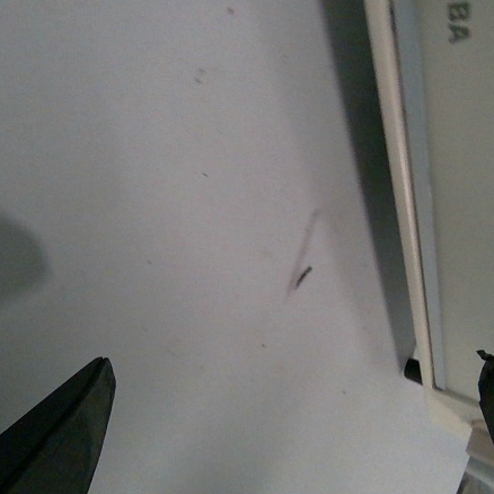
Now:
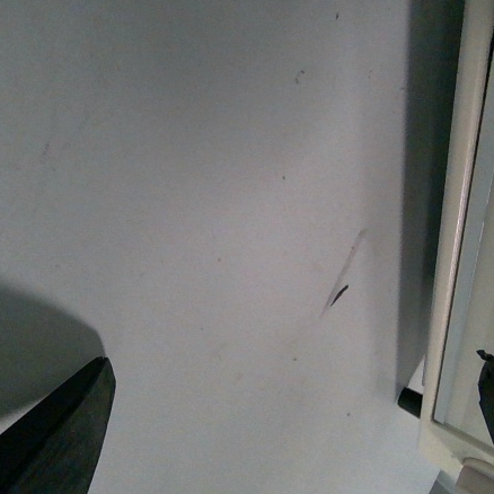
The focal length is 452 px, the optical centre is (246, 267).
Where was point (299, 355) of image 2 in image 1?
[268, 342]
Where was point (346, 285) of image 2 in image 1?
[309, 267]
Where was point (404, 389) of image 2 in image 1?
[409, 360]
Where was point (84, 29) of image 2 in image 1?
out of view
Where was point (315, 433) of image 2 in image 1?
[307, 415]
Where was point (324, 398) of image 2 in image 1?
[310, 380]
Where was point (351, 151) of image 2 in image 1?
[281, 137]
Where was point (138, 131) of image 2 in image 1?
[30, 156]
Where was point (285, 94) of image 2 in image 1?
[188, 95]
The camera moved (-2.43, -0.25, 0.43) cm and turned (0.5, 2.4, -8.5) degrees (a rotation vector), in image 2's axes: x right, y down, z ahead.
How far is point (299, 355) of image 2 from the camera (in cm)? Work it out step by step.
Match in image 1: (268, 342)
Lens distortion: small
With the camera's turn undone = (268, 342) rotated by (-0.5, -2.4, 8.5) degrees = (238, 347)
Disparity in x = 238 - 299 = -61 px
Pixels from centre = 238 - 246 = -8 px
Depth = (focal length × move right - pixels from centre × move ahead) / disparity = (452 × (-2.43) - (-8) × 0.43) / (-61) = (-1098.36 - (-3.44)) / (-61) = -1094.92 / (-61) = 17.9 cm
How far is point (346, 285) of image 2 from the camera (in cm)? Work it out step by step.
Match in image 1: (309, 267)
Lens distortion: small
With the camera's turn undone = (309, 267) rotated by (-0.5, -2.4, 8.5) degrees = (289, 279)
Disparity in x = 289 - 346 = -57 px
Pixels from centre = 289 - 246 = 43 px
Depth = (focal length × move right - pixels from centre × move ahead) / disparity = (452 × (-2.43) - 43 × 0.43) / (-57) = (-1098.36 - 18.49) / (-57) = -1116.85 / (-57) = 19.6 cm
